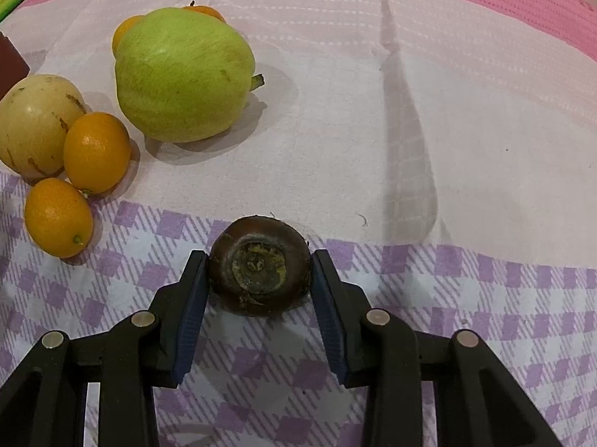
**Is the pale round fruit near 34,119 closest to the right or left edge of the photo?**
Left

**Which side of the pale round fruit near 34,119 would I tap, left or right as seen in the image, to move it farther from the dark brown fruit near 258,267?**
Right

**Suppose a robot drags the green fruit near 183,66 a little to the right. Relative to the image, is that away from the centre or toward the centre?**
Toward the centre

